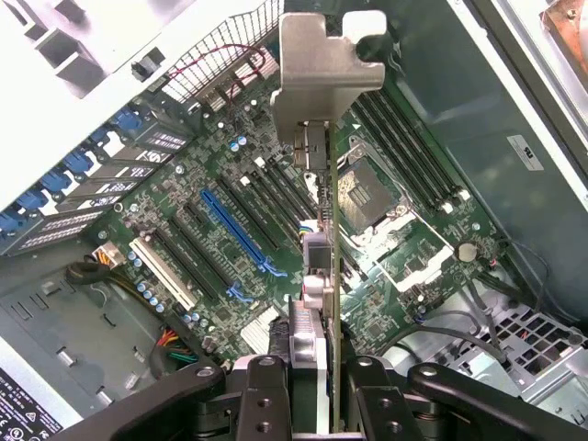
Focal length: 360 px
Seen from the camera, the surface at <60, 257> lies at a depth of 0.306 meters.
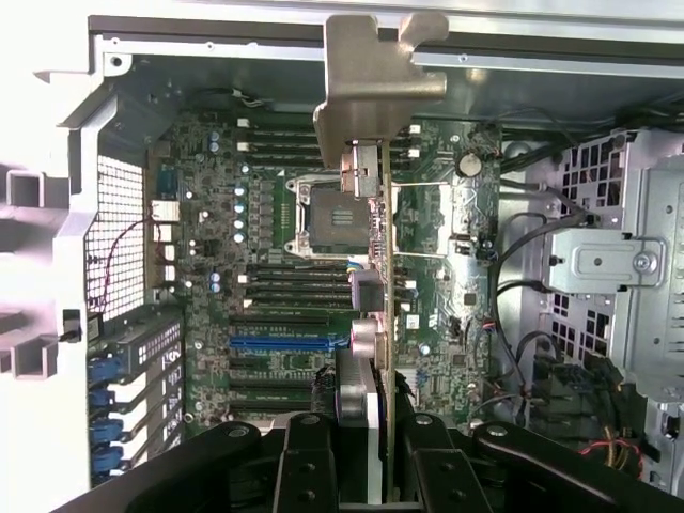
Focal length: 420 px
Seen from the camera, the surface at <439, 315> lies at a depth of 0.391 meters.
